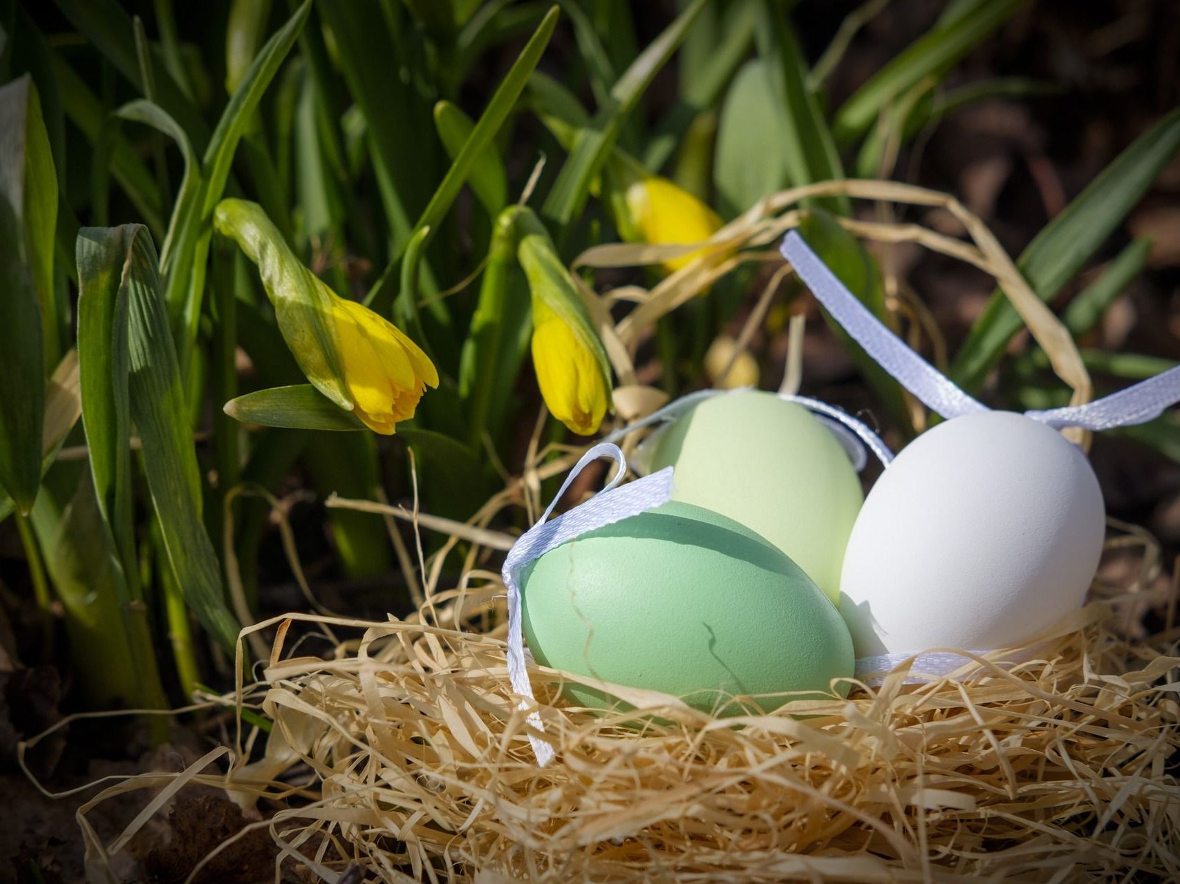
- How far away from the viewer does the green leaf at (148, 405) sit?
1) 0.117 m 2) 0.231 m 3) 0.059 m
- 2)
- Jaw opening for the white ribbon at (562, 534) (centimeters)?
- 0.6 cm
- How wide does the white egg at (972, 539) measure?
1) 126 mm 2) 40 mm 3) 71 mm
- 2)
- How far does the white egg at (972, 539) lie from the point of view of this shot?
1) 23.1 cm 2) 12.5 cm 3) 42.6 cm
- 1)
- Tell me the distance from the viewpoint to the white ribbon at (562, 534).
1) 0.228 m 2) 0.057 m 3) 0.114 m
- 1)
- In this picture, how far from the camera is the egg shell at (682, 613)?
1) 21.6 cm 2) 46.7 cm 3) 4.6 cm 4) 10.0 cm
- 1)
